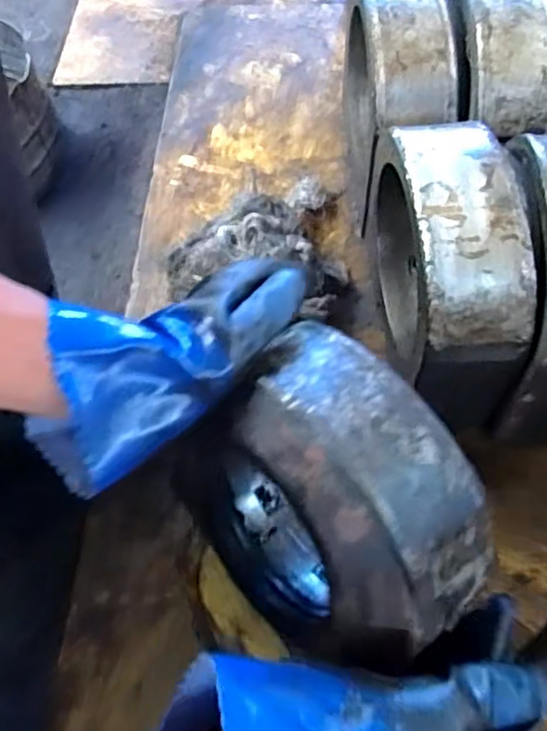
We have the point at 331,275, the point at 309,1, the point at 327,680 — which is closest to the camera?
the point at 327,680

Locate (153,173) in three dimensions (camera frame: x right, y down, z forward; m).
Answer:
(-0.161, -0.260, 0.840)

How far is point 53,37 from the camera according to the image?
992 mm

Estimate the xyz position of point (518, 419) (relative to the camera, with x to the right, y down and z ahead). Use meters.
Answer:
(0.214, 0.038, 0.613)

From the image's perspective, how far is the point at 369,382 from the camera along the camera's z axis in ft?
1.47

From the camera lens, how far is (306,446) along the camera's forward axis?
0.41 meters

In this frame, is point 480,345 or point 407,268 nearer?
point 480,345

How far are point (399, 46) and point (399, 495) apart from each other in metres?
0.41

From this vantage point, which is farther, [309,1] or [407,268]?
[309,1]

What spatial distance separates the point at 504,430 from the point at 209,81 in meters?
0.63

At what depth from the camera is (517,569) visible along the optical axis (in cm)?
62.8

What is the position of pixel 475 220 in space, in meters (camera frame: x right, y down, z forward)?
(0.151, -0.113, 0.491)

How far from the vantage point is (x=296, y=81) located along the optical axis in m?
0.91

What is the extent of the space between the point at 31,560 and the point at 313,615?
1.008ft

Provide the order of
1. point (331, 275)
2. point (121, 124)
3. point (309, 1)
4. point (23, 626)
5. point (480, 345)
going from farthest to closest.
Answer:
point (309, 1), point (121, 124), point (331, 275), point (23, 626), point (480, 345)

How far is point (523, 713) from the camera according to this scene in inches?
16.83

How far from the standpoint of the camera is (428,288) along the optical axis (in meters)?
0.49

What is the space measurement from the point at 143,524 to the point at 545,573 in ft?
1.18

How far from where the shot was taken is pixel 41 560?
676mm

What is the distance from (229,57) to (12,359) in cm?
72.2

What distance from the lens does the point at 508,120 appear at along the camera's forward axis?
0.60 m

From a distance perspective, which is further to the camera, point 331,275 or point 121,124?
point 121,124

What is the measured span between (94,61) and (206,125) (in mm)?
239
